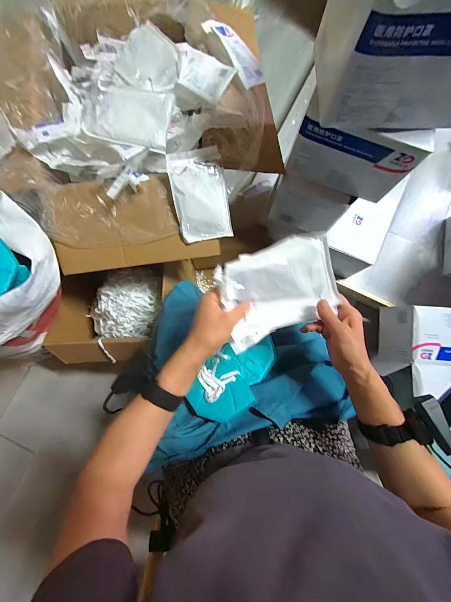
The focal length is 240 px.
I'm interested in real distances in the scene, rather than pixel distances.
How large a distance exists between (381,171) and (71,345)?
0.975 metres

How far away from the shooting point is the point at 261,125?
611mm

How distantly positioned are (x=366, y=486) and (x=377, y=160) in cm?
56.6

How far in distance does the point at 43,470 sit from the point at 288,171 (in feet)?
4.643

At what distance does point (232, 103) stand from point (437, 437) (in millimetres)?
789

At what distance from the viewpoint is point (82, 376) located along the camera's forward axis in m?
1.100

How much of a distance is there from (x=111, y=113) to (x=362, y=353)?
667mm

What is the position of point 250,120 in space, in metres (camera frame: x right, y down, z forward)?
(0.063, -0.454, 0.615)

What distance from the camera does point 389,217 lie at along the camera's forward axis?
737 millimetres

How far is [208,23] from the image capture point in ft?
1.933

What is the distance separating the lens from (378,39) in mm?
322

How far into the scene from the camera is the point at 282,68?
1.400 metres

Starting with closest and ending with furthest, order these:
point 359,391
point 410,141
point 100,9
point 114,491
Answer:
point 114,491 < point 359,391 < point 410,141 < point 100,9

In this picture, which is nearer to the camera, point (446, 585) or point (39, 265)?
point (446, 585)

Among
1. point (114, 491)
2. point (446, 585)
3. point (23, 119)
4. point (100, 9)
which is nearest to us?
point (446, 585)

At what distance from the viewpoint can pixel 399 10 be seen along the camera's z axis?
0.966 ft

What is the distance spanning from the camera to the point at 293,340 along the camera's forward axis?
1.699 ft

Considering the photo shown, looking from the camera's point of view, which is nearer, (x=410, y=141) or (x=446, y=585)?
(x=446, y=585)

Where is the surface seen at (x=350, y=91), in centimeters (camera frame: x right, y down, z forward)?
(20.3, -34.0, 39.8)

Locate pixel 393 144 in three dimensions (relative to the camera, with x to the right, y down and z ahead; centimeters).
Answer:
(31.8, -29.6, 46.5)

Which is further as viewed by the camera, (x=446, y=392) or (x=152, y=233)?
(x=446, y=392)

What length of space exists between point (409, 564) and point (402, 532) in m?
0.031

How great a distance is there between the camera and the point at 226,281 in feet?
1.265
